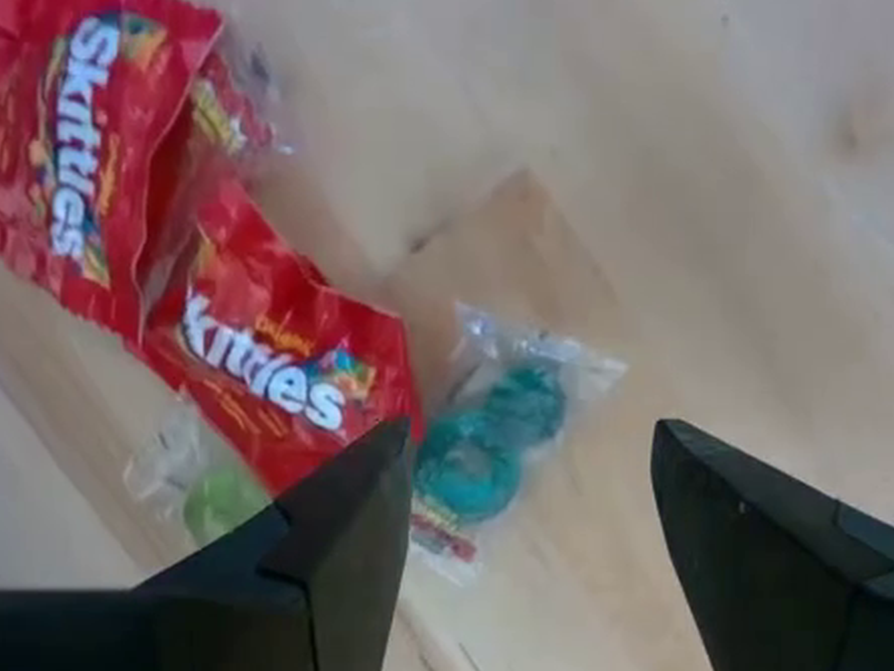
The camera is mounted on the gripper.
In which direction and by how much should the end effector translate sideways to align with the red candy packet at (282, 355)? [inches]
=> Left by 2.3 in.
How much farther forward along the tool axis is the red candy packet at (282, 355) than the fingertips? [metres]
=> 0.043 m.
